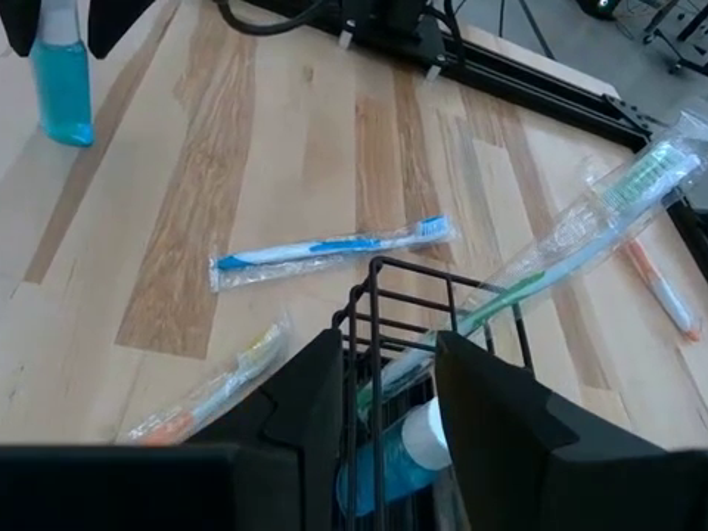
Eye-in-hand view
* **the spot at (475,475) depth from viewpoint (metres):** 0.080
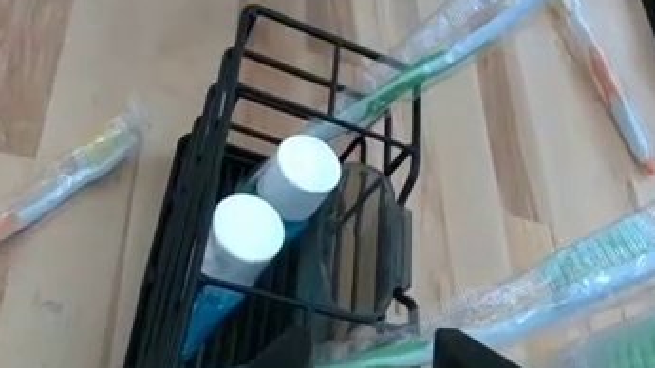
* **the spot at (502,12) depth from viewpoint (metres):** 0.216
